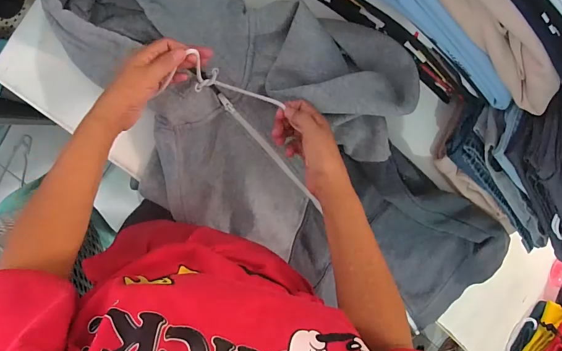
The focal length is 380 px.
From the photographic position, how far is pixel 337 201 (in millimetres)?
425

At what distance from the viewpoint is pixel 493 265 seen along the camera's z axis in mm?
650

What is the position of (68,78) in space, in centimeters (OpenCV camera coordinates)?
(-29.1, -14.5, 46.2)

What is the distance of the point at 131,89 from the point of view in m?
0.358

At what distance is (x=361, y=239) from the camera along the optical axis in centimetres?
41.3

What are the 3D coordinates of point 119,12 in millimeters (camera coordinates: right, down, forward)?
(-210, -234, 459)

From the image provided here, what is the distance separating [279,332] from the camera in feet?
0.888

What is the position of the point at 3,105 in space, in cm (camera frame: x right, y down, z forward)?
(-53.8, -15.2, 59.6)

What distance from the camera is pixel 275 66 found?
50.6 cm

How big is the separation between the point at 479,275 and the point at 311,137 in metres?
0.491

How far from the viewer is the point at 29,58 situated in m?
0.443

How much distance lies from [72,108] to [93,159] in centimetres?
18.1

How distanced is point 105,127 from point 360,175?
37.9 centimetres

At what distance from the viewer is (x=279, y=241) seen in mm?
561

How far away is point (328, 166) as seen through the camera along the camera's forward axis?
1.408ft
